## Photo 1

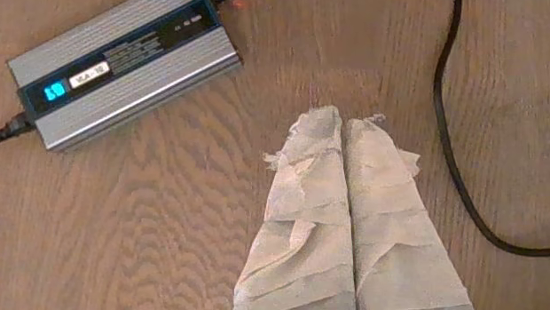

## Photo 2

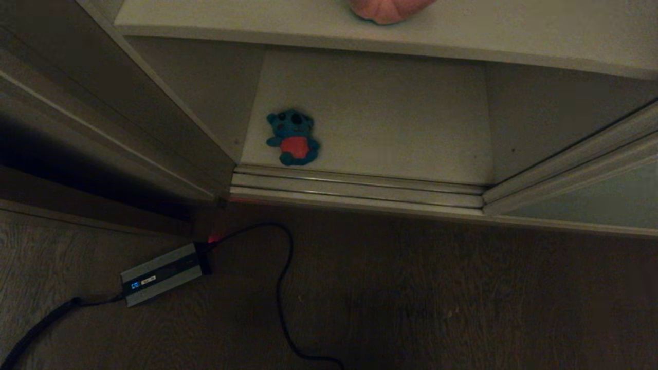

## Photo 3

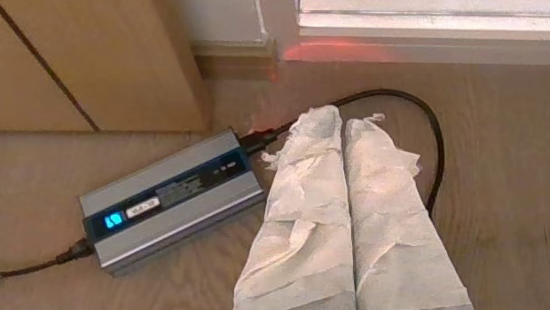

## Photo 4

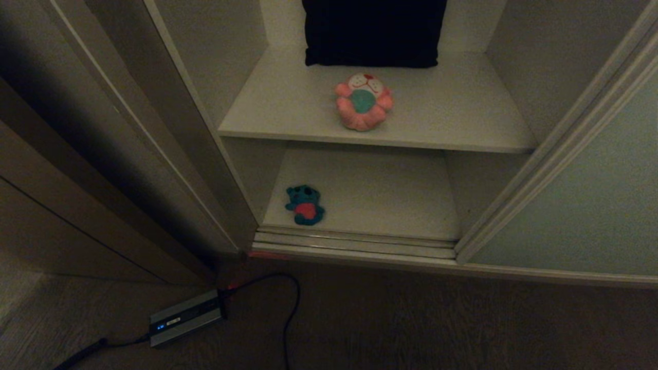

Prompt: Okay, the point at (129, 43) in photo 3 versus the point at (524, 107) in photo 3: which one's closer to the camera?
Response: The point at (129, 43) in photo 3

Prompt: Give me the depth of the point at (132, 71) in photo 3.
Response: 25.4 inches

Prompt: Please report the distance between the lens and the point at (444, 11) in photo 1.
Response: 23.7 inches

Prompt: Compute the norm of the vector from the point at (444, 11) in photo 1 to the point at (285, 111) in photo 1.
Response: 7.8 inches

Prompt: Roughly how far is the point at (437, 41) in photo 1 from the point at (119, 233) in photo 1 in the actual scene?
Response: 15.3 inches

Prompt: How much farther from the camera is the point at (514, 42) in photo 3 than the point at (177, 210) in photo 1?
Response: 6.3 inches

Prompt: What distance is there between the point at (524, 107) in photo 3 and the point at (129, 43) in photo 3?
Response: 20.4 inches

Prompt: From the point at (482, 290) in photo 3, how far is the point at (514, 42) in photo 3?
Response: 13.0 inches

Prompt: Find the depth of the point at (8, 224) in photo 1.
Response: 24.0 inches

